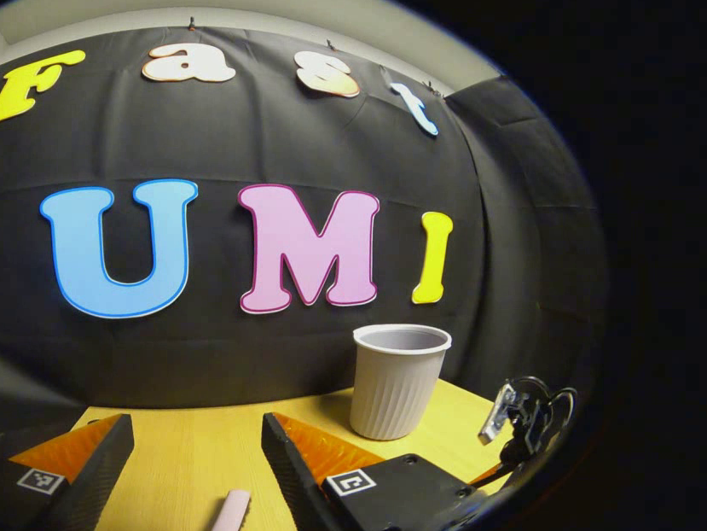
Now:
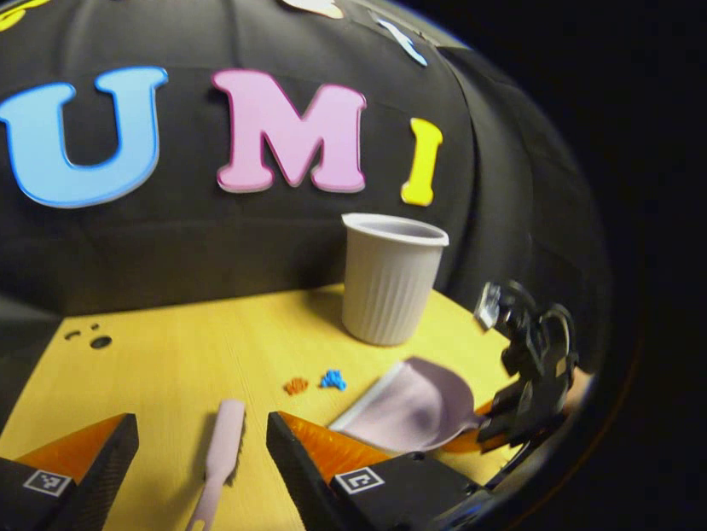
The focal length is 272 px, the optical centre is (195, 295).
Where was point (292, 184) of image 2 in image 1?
[308, 303]
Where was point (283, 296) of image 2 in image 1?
[296, 401]
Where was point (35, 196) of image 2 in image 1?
[75, 303]
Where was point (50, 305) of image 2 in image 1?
[78, 394]
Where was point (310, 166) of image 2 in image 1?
[326, 284]
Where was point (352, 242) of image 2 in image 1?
[361, 356]
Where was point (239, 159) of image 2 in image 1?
[260, 283]
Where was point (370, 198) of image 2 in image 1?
[381, 306]
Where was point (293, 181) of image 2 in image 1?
[309, 300]
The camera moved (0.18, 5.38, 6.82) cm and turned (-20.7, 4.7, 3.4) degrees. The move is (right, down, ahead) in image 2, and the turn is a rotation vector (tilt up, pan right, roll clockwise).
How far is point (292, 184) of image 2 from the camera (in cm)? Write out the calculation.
Match in image 1: (308, 303)
Lens distortion: too large to triangulate
Depth ≈ 49.9 cm
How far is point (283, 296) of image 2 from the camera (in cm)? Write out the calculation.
Match in image 1: (296, 401)
Lens distortion: too large to triangulate
Depth ≈ 72.0 cm
